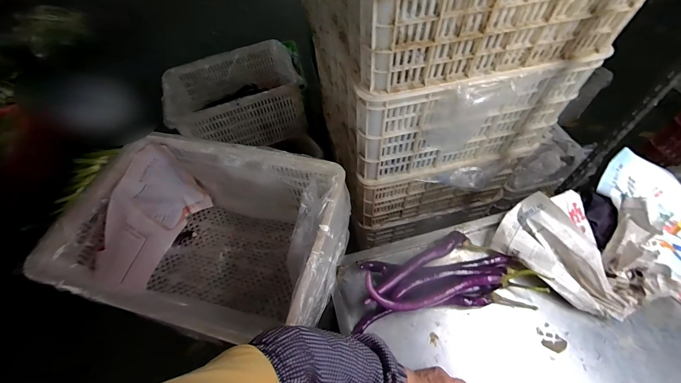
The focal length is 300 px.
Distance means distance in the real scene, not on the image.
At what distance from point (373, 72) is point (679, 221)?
0.79m

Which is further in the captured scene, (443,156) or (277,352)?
(443,156)

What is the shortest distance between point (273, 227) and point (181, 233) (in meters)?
0.32

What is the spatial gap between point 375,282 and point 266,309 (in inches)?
14.64

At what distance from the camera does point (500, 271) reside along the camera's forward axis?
2.007 feet

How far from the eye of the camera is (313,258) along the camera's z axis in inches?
23.09

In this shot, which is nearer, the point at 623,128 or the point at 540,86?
the point at 623,128

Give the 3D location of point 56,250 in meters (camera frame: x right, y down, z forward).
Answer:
(-0.620, 0.130, 0.648)

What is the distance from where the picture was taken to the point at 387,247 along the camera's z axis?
692 millimetres

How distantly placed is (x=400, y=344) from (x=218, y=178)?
701 millimetres

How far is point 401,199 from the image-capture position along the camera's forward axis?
106.2 centimetres

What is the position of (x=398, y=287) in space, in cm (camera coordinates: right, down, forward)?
(11.9, 19.7, 61.0)

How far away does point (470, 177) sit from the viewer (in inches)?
35.38

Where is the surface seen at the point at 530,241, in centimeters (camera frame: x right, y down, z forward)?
(41.2, 10.9, 64.3)

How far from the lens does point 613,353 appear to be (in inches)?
22.43

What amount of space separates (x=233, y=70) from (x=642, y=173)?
70.31 inches

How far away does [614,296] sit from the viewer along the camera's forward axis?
0.57 m

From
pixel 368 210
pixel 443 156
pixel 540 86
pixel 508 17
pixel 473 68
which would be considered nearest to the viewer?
pixel 508 17

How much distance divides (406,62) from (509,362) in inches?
24.47

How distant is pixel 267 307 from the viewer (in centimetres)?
84.1

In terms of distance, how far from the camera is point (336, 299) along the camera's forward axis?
632 mm

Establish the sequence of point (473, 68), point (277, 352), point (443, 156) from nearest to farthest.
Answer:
point (277, 352) < point (473, 68) < point (443, 156)

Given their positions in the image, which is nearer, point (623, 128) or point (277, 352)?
point (277, 352)
